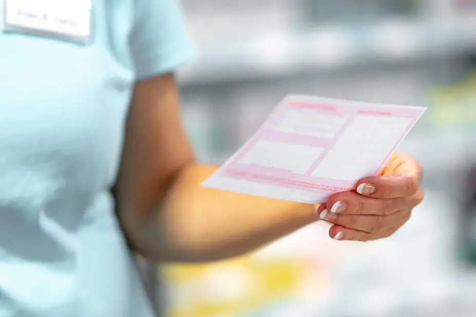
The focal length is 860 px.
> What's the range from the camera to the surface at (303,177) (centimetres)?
Approximately 76 cm
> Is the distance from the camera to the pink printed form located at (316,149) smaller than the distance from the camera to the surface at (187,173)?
Yes
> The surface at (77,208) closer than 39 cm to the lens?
No
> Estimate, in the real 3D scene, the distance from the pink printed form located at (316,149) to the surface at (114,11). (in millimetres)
Approximately 240 mm
